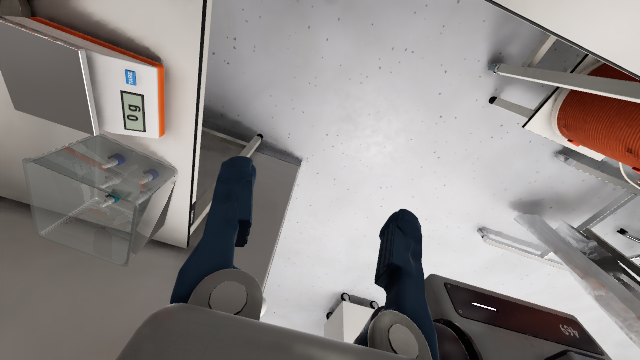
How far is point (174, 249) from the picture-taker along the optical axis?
0.757m

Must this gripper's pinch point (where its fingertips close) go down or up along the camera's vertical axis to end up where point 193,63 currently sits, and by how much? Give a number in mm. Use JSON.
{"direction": "up", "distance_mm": 244}

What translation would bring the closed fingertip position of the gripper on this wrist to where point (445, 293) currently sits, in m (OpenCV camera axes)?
(0.189, 0.162, 0.218)

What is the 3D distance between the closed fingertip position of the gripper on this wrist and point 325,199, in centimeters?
162.8

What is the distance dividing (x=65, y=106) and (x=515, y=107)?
1.602m

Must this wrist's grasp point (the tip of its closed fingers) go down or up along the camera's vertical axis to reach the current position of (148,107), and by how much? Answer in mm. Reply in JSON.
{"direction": "up", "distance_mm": 159}

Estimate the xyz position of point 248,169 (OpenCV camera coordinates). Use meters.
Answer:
(-0.033, -0.005, 0.103)

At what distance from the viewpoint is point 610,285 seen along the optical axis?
1.120 meters

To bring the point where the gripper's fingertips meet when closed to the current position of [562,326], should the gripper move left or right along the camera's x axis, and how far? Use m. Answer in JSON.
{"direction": "right", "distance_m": 0.393}

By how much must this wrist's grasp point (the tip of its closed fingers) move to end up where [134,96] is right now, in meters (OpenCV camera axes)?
(-0.364, -0.173, 0.317)

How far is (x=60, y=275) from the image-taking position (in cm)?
59.5

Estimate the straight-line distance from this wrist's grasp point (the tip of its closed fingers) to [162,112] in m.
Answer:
0.525

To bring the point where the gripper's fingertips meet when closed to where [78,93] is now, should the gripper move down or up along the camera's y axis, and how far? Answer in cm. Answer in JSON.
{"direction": "up", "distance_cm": 16.5}

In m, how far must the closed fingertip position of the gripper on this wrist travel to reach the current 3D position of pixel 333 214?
1.719

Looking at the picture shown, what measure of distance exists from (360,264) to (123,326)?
1833 mm

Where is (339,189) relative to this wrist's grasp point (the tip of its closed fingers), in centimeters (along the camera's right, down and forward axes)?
(14.5, 6.1, 156.4)

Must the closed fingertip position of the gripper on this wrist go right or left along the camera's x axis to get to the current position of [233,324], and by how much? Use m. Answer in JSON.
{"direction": "left", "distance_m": 0.017}

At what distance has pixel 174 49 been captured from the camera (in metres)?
0.440

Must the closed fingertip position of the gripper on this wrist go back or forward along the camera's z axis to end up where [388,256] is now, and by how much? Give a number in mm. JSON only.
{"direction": "back", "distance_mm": 28}

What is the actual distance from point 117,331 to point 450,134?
170.3 cm
